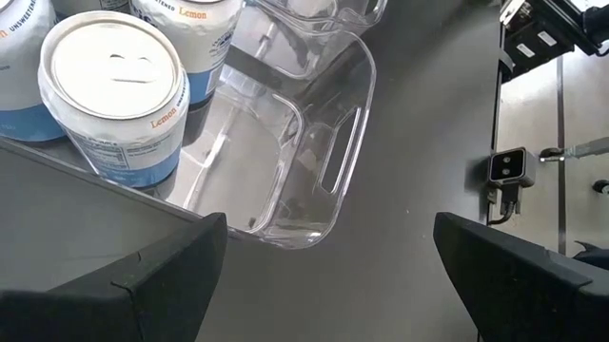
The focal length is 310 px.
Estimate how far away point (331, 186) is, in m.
0.218
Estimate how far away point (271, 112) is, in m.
0.308
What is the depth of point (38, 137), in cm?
21.3
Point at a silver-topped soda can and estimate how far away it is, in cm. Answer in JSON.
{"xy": [112, 80], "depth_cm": 14.0}
